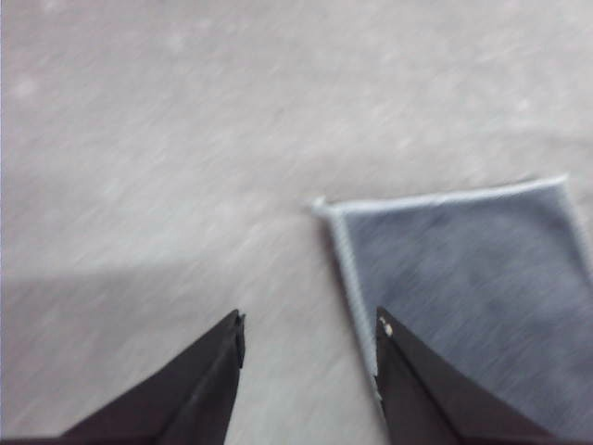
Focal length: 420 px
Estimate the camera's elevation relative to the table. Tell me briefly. It's 9.5 in up.
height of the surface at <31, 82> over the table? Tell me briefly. Its height is 0.0 in.
